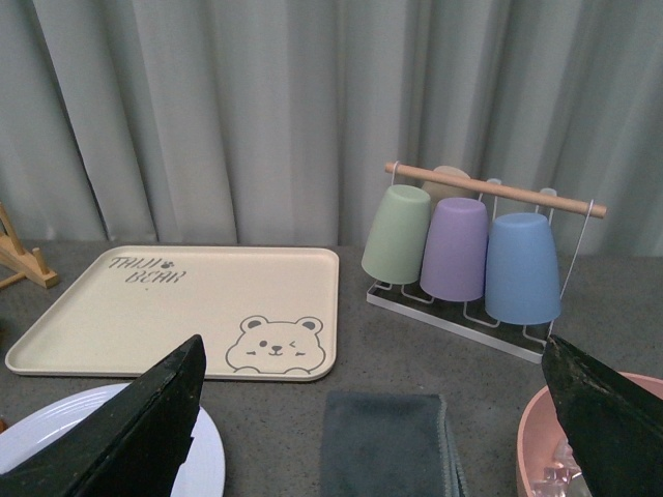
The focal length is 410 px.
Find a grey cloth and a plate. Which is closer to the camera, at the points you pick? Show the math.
Grey cloth: pixel (387, 444), depth ≈ 38.0 cm
Plate: pixel (201, 476), depth ≈ 34.0 cm
Compare the depths: 34.0 < 38.0
Closer: plate
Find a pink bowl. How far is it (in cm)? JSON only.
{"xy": [542, 413], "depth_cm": 32.5}
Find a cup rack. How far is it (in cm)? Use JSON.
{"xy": [466, 320], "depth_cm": 53.0}
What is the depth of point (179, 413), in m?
0.085
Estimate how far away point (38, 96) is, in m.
0.591
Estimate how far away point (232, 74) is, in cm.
58.5
